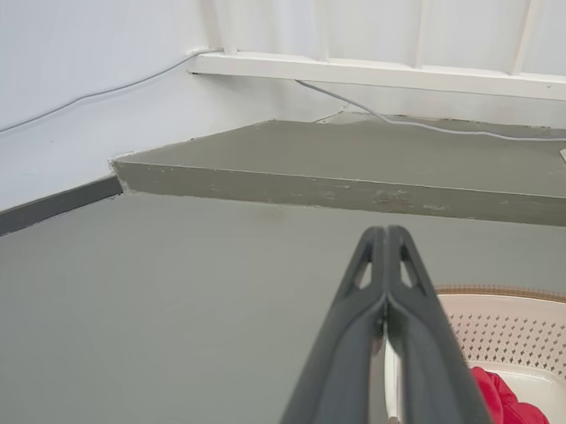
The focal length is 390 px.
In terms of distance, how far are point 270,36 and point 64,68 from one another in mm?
400

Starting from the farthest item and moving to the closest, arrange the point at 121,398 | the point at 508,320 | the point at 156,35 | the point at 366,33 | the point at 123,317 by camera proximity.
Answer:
the point at 366,33 → the point at 156,35 → the point at 123,317 → the point at 121,398 → the point at 508,320

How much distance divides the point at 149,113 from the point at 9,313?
437mm

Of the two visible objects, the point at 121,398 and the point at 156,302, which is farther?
the point at 156,302

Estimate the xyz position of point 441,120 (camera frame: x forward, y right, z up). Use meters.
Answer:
(0.985, 0.419, 0.248)

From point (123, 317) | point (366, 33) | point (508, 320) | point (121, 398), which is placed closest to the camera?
point (508, 320)

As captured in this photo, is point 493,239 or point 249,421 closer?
point 249,421

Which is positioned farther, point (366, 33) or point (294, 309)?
point (366, 33)

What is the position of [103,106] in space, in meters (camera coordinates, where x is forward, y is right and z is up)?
(0.838, -0.337, 0.203)

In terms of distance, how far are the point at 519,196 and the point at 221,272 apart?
1.924 feet

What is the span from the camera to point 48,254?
814 millimetres

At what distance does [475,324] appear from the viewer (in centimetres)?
47.8

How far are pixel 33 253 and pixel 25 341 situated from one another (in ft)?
0.685

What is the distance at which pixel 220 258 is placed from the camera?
29.71 inches

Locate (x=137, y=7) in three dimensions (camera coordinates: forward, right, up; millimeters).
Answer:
(766, -256, 368)

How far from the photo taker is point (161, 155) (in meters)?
0.915

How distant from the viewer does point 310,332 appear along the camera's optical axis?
0.605 m

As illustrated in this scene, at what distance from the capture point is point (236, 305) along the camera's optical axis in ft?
2.184

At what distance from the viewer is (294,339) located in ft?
1.962

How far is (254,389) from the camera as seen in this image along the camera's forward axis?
54.6cm

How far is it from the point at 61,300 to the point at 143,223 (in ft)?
0.659

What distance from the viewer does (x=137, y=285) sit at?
2.388ft

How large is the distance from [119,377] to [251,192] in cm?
41.6
